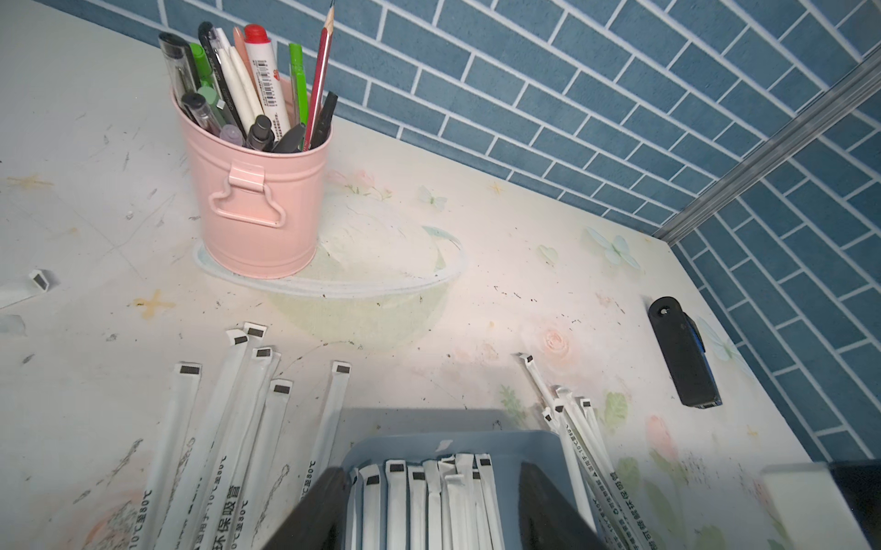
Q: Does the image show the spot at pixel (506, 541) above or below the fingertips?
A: Below
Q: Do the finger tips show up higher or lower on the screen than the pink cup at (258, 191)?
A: Lower
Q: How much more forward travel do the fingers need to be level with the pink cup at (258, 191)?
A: 14.1cm
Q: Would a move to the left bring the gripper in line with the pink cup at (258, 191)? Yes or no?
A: Yes
